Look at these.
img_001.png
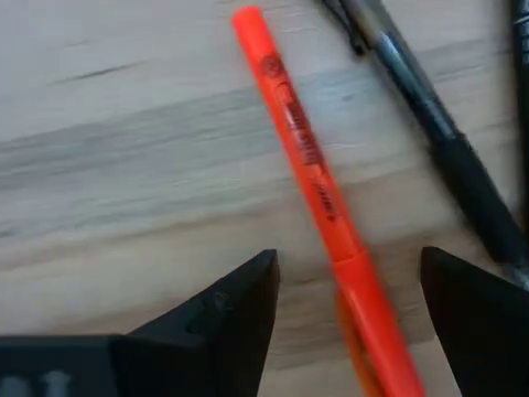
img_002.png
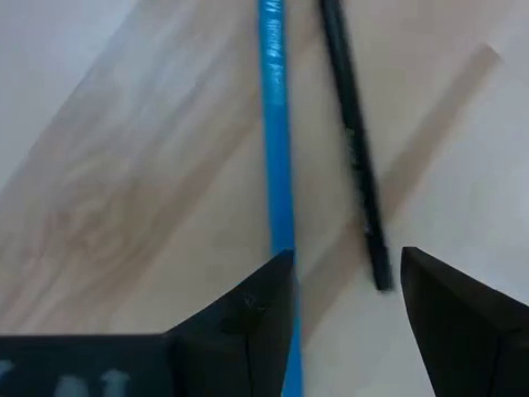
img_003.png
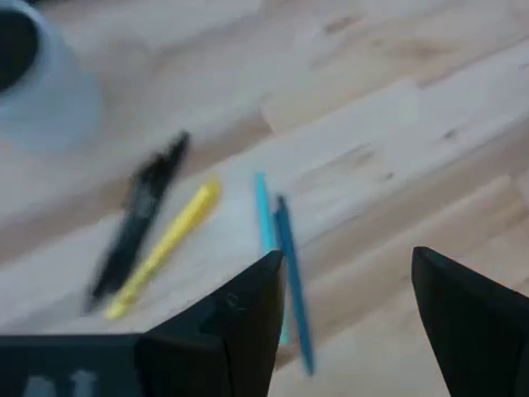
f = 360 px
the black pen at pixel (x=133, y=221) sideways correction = Left 6 inches.
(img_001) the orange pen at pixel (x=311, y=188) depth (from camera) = 4 inches.
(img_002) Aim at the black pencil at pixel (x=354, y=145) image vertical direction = Up.
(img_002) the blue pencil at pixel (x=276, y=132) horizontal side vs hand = Left.
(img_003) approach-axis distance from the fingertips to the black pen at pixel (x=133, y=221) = 7 inches.
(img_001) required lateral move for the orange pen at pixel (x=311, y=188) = Left.
